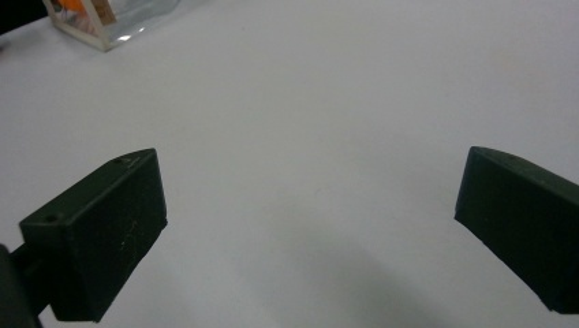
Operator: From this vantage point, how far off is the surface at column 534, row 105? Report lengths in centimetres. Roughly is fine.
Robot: Its depth is about 19 cm.
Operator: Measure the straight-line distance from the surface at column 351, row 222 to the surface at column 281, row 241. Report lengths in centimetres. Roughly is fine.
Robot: Close to 4 cm.
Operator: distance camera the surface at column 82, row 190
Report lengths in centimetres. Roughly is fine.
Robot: Roughly 6 cm from the viewpoint.
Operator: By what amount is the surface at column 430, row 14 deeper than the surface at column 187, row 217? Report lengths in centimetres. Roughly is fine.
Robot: Close to 11 cm.
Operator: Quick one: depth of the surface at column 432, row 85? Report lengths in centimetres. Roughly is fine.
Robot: Roughly 22 cm.
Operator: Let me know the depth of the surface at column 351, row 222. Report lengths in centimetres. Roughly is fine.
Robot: That's 16 cm.
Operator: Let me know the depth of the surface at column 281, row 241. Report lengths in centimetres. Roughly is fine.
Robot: Looks like 16 cm.
